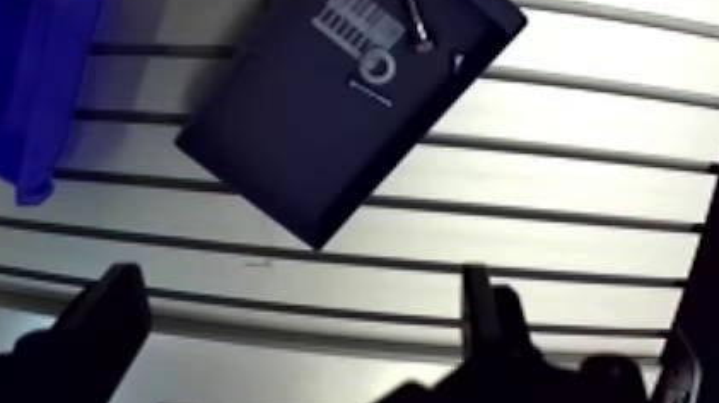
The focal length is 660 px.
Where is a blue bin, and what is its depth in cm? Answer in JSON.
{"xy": [14, 9], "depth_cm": 39.5}
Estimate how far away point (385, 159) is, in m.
0.435
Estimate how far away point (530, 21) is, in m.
0.407
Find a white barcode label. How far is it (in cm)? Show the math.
Location: (354, 23)
Opposite edges: (328, 0), (388, 49)
Apparent size = sqrt((388 - 328)^2 + (49 - 0)^2) = 77 px
Actual size ≈ 4.9 cm
Distance from the camera = focal length * actual size / apparent size = 660 * 4.9 / 77 = 42.0 cm
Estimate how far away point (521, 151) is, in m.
0.451
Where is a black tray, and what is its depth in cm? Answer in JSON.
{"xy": [301, 132], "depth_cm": 43.6}
